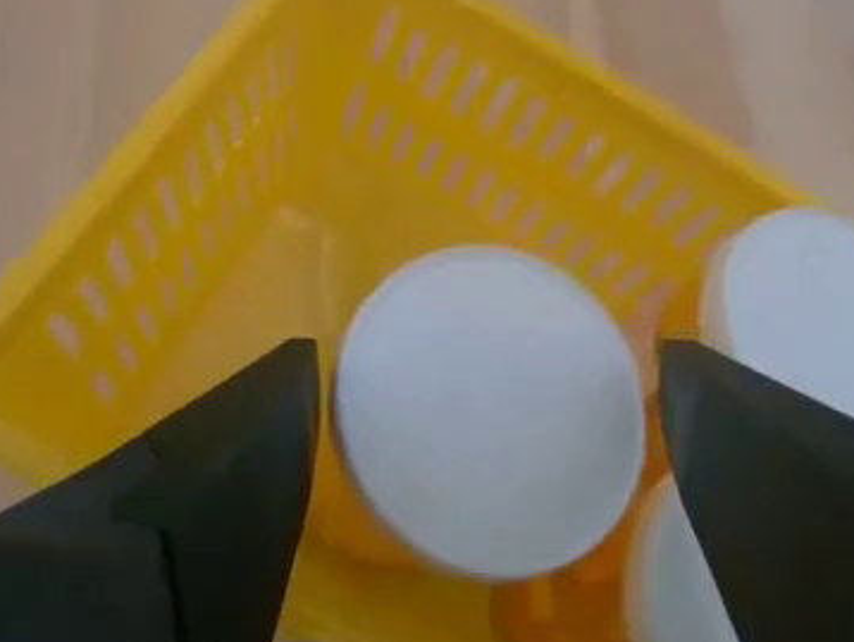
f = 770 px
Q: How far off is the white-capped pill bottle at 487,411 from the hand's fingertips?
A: 0.7 centimetres
